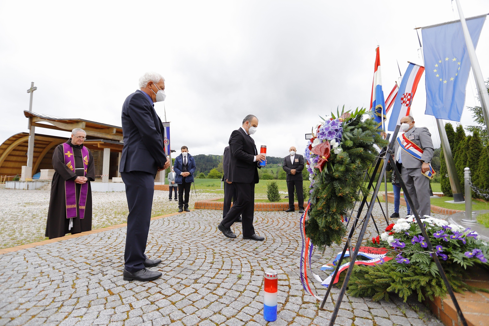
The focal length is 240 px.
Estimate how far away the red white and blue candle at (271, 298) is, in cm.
184.7
